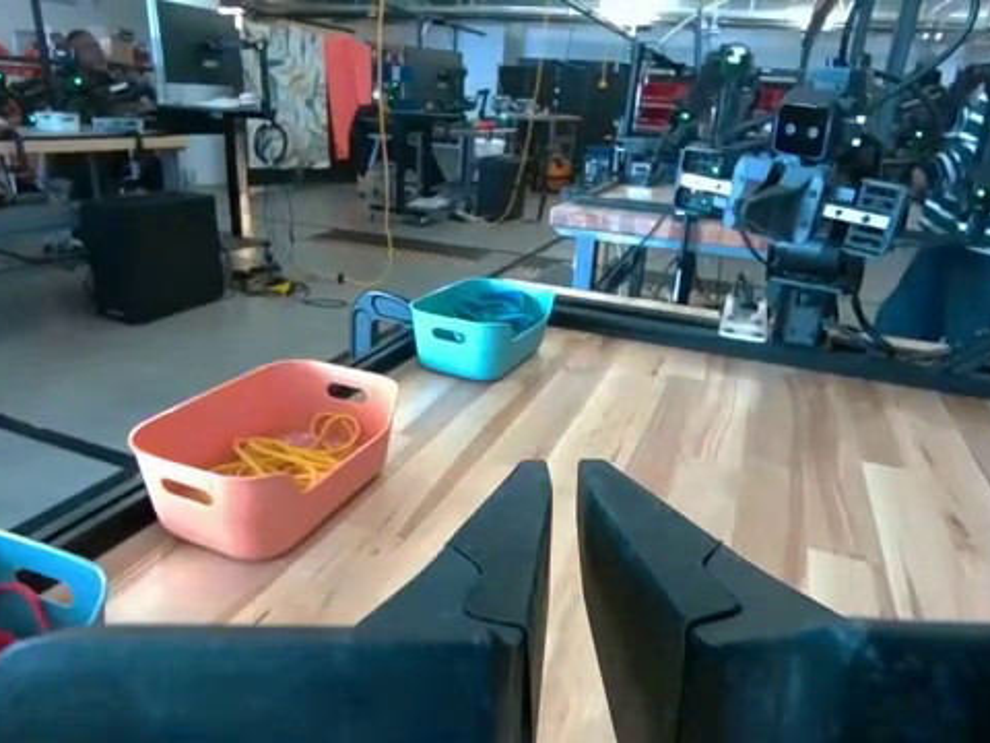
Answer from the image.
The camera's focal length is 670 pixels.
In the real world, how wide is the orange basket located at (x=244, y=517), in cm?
Best guess: 15.5 cm.
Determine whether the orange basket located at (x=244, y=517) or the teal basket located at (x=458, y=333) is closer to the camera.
The orange basket, by the look of it.
